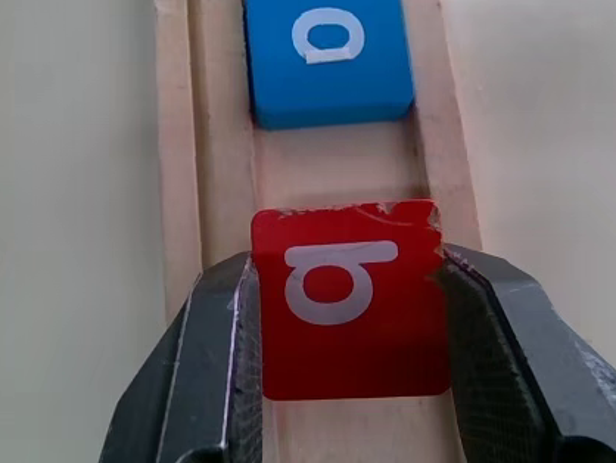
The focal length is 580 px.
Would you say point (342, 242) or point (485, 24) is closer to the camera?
point (342, 242)

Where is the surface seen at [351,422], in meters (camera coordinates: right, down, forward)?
(0.008, 0.034, 0.104)

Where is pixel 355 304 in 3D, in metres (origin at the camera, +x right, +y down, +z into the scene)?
(0.008, 0.012, 0.094)

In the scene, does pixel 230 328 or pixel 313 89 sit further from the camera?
pixel 313 89

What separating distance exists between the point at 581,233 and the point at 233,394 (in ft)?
0.266

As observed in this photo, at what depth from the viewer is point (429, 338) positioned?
0.094 m

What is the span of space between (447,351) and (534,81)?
0.062 meters

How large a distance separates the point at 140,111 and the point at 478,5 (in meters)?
0.075

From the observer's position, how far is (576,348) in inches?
2.70

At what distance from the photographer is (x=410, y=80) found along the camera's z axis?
113 millimetres

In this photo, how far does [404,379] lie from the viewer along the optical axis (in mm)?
95

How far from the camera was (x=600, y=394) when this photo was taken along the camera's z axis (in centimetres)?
6.3

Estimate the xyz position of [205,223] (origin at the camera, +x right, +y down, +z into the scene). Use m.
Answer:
(-0.019, -0.002, 0.109)

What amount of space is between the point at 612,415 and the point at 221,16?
98 millimetres

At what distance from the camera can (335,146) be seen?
0.115 m

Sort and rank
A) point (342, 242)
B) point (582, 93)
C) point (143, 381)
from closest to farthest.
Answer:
point (143, 381) → point (342, 242) → point (582, 93)

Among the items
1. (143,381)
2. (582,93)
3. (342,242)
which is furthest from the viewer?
(582,93)

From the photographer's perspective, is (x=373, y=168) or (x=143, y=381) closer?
(x=143, y=381)

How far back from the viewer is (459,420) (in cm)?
9.0

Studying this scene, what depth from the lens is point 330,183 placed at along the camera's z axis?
0.114 metres

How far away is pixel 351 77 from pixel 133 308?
0.061 metres

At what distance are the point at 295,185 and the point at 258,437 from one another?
0.051 m

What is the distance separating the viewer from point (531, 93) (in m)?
0.120
